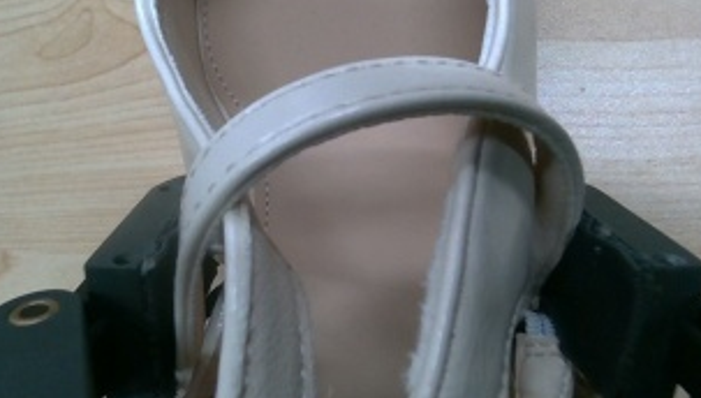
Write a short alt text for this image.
Close-up of a cream sandal between black gripper fingers.
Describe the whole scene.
A cream sandal with stitched straps and a smooth tan insole fills the middle of the view. Dark gripper parts sit on both sides of it near the bottom. Behind them is a pale surface with a wood-grain pattern.
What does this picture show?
It shows a close-up of a cream strappy sandal with a tan insole, between dark gripper parts above a light wood-grain surface.
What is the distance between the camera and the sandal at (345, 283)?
The camera is 100 millimeters from the sandal at (345, 283).
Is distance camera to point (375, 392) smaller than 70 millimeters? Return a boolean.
False
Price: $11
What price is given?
The price given is $11.
